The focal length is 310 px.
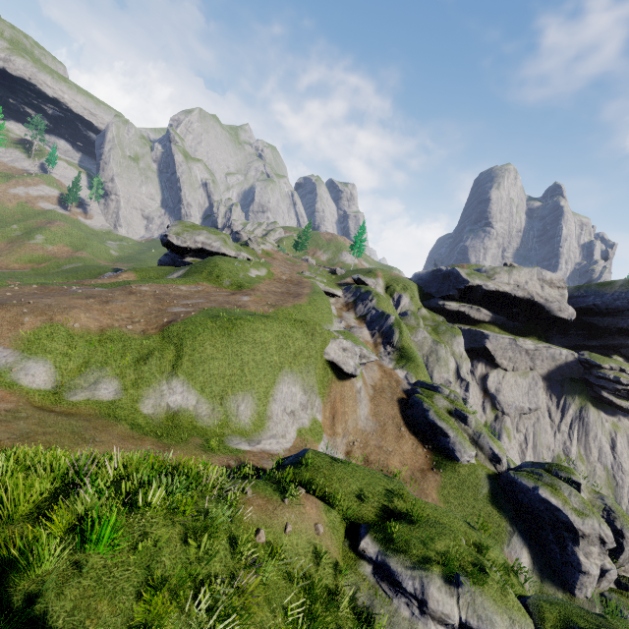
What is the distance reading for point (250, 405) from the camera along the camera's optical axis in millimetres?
19688

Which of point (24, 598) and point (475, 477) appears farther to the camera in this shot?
point (475, 477)

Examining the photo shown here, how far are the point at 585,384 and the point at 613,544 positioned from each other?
4584 cm

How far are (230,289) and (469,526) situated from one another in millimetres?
28533

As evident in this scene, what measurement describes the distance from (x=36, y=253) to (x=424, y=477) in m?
77.0

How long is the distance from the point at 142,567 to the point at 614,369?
222 ft

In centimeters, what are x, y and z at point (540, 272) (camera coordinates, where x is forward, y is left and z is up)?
(5625, -4034, 747)

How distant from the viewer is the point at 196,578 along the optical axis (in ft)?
20.5

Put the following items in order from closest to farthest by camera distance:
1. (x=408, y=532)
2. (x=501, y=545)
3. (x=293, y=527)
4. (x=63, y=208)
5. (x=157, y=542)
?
1. (x=157, y=542)
2. (x=293, y=527)
3. (x=408, y=532)
4. (x=501, y=545)
5. (x=63, y=208)

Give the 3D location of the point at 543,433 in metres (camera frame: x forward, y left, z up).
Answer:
(50.12, -36.58, -19.03)

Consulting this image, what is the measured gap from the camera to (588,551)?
58.9ft

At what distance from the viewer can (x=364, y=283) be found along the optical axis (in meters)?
53.5

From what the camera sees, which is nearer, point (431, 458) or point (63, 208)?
point (431, 458)

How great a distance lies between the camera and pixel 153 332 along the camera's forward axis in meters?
20.1

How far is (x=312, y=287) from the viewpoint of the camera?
41.0 metres

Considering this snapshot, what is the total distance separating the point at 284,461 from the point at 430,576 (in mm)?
6356

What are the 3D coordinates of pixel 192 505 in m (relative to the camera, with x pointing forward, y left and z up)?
(7.64, 2.97, -4.64)

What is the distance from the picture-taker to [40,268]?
190 feet

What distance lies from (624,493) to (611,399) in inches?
532

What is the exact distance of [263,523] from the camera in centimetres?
907

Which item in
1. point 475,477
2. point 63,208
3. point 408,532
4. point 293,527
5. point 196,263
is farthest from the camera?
point 63,208

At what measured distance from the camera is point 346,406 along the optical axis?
951 inches

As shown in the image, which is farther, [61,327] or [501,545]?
[501,545]
